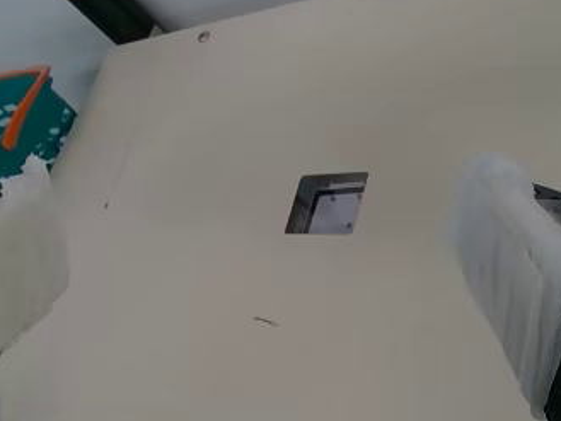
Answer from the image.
Guess how far the surface at (473, 108) is from the lens. [meters] 0.471
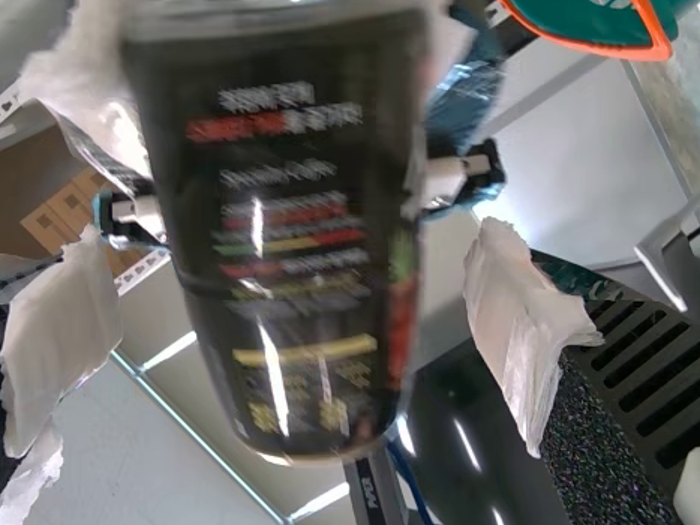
Guess how far the surface at (318, 474) is from the lens. [meters] 3.018
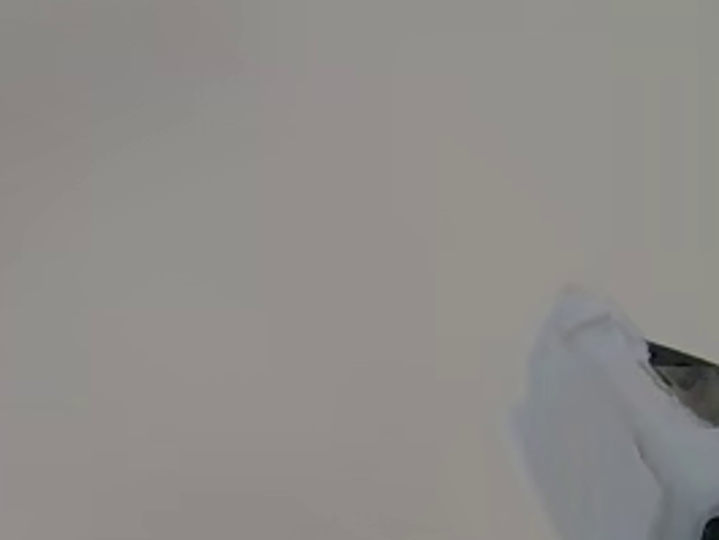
Guess how far the surface at (191, 248) is from the lens. [meters] 0.374
